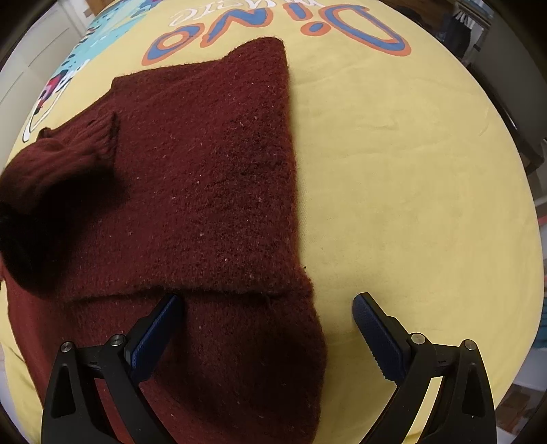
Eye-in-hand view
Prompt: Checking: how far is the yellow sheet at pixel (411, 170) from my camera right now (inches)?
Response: It's 4.6 in away.

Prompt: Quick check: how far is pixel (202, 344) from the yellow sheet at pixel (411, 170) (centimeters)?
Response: They're about 17.1 cm apart.

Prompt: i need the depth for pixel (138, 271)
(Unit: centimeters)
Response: About 11.0 cm from the camera.

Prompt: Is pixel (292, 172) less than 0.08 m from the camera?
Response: No

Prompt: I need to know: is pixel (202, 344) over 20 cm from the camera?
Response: No

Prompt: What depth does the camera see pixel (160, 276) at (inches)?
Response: Around 4.2 in.

